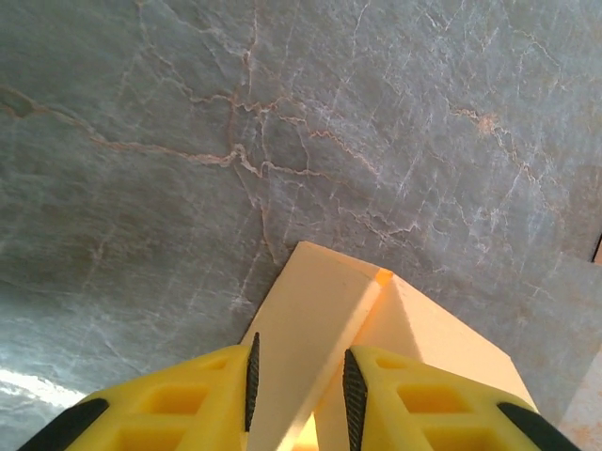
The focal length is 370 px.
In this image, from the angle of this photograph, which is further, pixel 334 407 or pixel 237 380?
pixel 334 407

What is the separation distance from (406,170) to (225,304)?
0.336ft

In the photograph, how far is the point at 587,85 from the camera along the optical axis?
0.883 ft

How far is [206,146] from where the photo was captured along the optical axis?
0.11m

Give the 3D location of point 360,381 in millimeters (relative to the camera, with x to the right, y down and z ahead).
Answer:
(13, 31, 74)

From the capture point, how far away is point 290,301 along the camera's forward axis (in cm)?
13.1

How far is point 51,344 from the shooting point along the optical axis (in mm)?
102

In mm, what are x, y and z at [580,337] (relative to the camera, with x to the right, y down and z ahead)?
(365, 143, 470)

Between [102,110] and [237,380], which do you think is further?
[102,110]

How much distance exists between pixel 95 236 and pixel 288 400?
0.07m

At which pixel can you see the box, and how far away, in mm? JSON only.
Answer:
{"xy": [320, 310], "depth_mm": 119}

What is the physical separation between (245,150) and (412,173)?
90mm

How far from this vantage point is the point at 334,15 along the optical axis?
12.7 cm

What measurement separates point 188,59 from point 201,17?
1.2 centimetres

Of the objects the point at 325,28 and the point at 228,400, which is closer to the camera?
the point at 228,400

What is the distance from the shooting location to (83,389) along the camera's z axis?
0.362 feet

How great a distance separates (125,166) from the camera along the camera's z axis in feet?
0.33

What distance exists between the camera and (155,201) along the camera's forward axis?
0.355ft
